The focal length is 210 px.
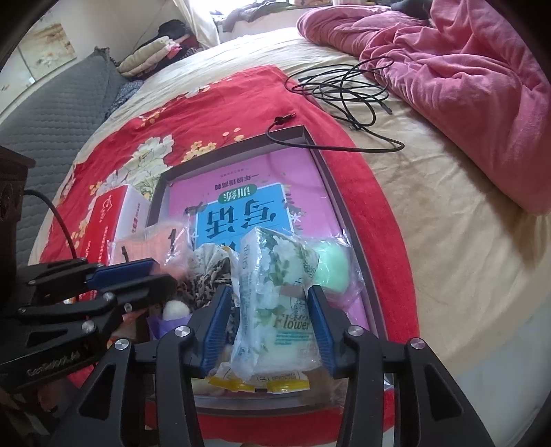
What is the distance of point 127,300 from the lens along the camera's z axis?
0.096 metres

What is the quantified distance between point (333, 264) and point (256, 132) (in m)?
0.267

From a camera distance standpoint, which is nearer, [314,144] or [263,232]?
[263,232]

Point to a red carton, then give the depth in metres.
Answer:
[110, 213], 0.195 metres

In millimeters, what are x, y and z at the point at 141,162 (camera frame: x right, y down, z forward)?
(-287, -163, 389)

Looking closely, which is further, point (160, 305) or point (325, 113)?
point (325, 113)

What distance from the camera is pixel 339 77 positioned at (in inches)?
15.35

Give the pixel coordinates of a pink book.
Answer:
[248, 193]

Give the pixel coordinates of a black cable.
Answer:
[344,89]

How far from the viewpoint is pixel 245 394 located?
5.75 inches

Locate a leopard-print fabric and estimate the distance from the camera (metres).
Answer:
(205,278), 0.165 metres

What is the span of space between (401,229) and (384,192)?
2.00 inches

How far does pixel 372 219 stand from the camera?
0.623 ft

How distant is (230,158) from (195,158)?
0.168ft

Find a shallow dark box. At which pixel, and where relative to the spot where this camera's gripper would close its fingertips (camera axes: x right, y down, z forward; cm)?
(327, 172), offset (5.9, -10.3, 8.3)

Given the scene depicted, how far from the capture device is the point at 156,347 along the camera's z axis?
0.069 metres

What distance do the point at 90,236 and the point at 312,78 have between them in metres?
0.546

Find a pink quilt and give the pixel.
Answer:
(465, 79)

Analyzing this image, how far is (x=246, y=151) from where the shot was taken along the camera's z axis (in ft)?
0.923

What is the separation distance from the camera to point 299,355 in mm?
101

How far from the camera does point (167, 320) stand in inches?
4.56

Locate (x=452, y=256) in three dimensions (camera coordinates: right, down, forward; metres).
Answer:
(0.193, 0.022, 0.164)
